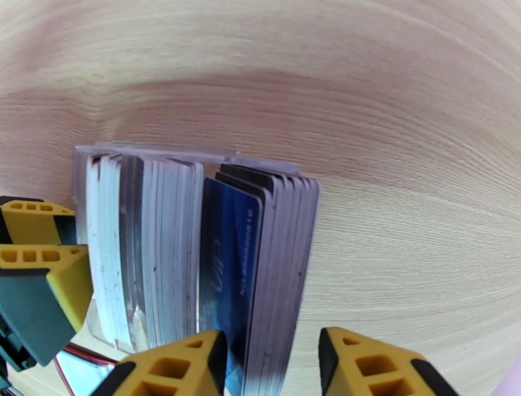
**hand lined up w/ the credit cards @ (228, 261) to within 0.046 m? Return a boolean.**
true

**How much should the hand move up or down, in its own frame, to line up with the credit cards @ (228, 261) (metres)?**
0.028 m up

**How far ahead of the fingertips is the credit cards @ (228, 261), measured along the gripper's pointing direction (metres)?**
0.012 m

